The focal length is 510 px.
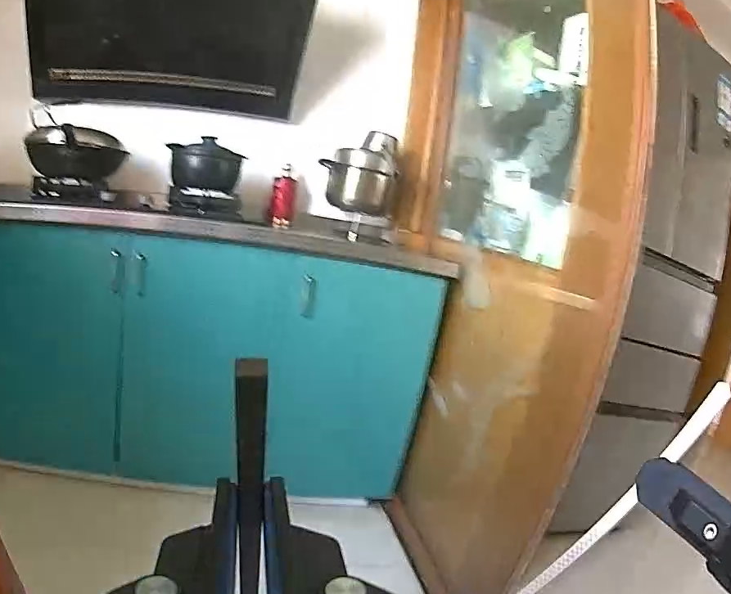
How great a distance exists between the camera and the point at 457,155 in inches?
60.61

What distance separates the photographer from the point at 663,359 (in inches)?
60.49

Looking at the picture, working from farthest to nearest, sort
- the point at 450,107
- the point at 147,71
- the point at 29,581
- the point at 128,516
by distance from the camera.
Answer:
1. the point at 450,107
2. the point at 147,71
3. the point at 128,516
4. the point at 29,581

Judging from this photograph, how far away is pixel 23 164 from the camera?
1.41 metres

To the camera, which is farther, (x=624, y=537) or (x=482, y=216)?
(x=624, y=537)

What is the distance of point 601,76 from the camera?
88.8cm

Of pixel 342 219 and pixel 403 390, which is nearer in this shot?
pixel 403 390

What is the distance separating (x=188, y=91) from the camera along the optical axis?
149.6cm

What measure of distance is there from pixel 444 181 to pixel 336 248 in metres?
0.53

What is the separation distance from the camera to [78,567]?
0.91 meters

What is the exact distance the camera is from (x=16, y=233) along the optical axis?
3.394ft

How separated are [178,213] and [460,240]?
2.578 feet

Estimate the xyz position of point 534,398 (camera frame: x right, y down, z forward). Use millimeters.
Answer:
(360, 196, 1006)

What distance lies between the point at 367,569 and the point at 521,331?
0.74 meters

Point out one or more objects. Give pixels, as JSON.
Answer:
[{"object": "dark chopstick", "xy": [250, 431]}, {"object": "white chopstick", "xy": [702, 423]}, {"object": "wooden glass partition", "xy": [522, 251]}]

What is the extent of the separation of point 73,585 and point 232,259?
2.887 feet

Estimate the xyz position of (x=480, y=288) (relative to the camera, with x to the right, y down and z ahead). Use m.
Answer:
(0.303, -0.028, 1.312)

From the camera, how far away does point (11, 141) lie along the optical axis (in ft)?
4.51
